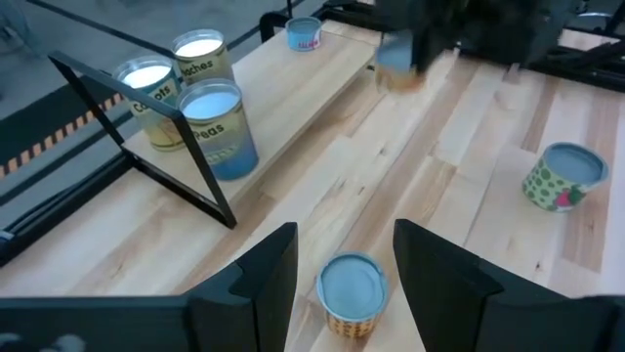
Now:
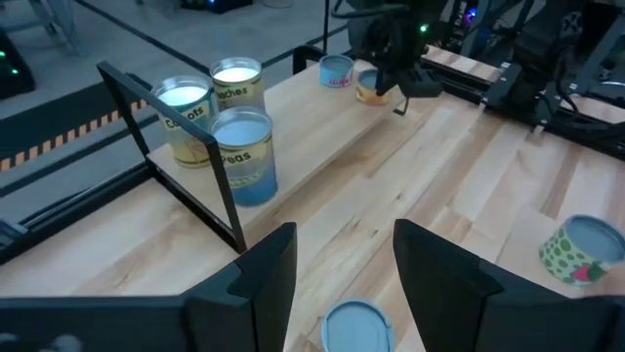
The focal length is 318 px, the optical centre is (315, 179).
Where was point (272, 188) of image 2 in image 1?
[253, 159]
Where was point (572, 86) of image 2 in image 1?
[547, 20]
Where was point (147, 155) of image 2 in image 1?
[123, 145]
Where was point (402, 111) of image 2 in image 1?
[375, 67]
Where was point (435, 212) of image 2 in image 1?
[418, 162]
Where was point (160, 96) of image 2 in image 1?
[124, 79]
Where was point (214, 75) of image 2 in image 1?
[176, 52]
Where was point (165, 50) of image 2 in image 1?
[130, 41]
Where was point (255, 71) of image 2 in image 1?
[218, 42]
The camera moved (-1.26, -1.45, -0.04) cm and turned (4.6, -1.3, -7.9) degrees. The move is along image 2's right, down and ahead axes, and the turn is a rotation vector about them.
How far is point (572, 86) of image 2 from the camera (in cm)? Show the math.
Match in image 1: (547, 20)
Lens distortion: small
With the camera's turn undone = (547, 20) rotated by (-4.6, 1.3, 7.9) degrees = (568, 81)
Shift in y = 81 - 86 = -5 px, too small to triangulate
Depth by eye ~ 65.2 cm
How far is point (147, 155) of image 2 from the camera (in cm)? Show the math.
Match in image 1: (123, 145)
Lens distortion: small
With the camera's turn undone = (123, 145) rotated by (-4.6, 1.3, 7.9) degrees = (139, 146)
Shift in y = 146 - 155 = -9 px, too small to triangulate
Depth by eye ~ 44.5 cm
